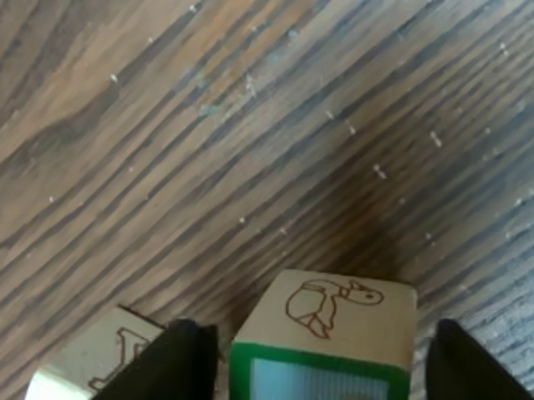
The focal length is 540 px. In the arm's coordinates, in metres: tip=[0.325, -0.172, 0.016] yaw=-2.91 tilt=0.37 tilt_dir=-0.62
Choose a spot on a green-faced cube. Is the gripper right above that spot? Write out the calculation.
Green-faced cube: at (318, 399)
Where the gripper would land: (297, 350)
Error right in the image ≈ 0.005 m
Error up in the image ≈ -0.003 m
Image right, in the arm's axes = (cos(yaw), sin(yaw)) = (cos(-2.91), sin(-2.91)) = (-0.973, -0.230)
Image up, in the arm's axes = (-sin(yaw), cos(yaw)) = (0.230, -0.973)
Move = error right × image right + error up × image up = 0.005 × (-0.973, -0.230) + (-0.003) × (0.230, -0.973) = (-0.006, 0.002) m
New position = tip + move = (0.325, -0.172) + (-0.006, 0.002) = (0.319, -0.170) m
Length of the move = √((-0.006)² + 0.002²) = 0.006 m
Lined up (within 0.02 m)? 0.006 < 0.02, so yes
